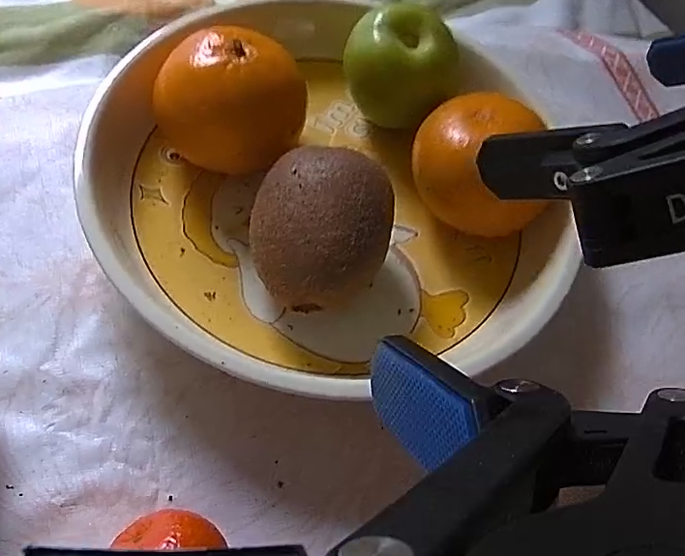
(1) Give me the depth of the spot at 47,282.
Solution: about 0.26 metres
(2) Give me the depth of the spot at 599,512.
Solution: about 0.08 metres
(3) Give me the depth of the spot at 169,287.
Solution: about 0.26 metres
